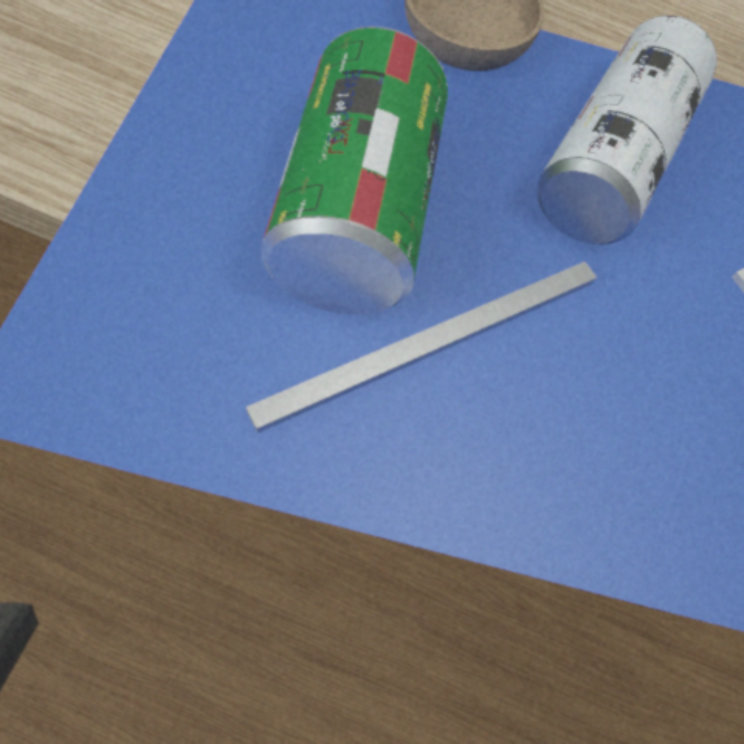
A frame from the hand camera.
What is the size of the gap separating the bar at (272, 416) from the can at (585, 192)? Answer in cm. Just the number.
1
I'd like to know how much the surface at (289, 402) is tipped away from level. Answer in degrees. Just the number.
1
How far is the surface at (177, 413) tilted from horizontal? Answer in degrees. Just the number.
0
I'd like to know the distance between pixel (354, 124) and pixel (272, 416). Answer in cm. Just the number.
13
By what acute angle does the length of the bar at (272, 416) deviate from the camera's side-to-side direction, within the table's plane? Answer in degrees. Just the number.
28
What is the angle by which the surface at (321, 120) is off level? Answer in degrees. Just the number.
36
